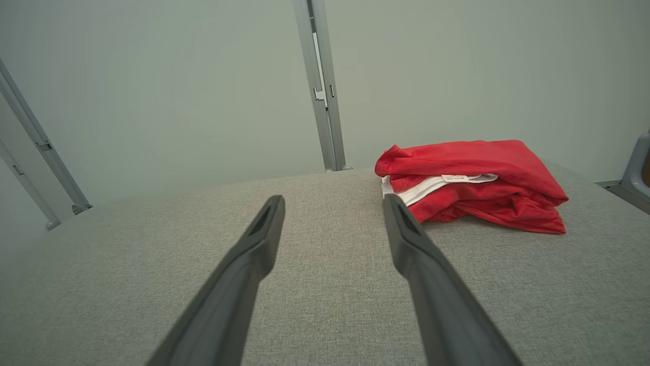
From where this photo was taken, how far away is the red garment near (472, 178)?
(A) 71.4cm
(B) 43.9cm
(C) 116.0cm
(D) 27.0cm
D
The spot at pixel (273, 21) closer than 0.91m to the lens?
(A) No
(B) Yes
B
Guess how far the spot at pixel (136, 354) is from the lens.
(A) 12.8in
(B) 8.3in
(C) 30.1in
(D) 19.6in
B
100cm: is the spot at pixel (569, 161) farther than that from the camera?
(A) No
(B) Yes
A
